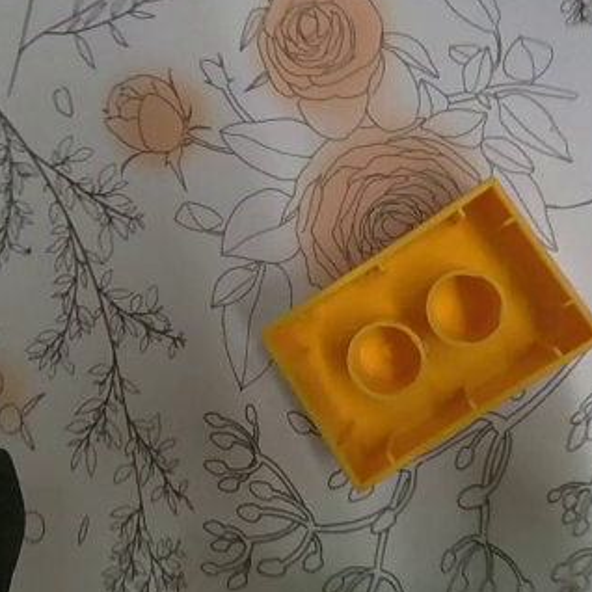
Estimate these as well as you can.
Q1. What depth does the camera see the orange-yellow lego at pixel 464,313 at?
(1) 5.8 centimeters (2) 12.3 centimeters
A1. 2

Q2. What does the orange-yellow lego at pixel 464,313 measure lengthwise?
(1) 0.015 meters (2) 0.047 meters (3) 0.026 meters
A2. 2

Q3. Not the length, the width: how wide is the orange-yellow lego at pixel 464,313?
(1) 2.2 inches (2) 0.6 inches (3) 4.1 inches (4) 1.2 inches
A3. 4

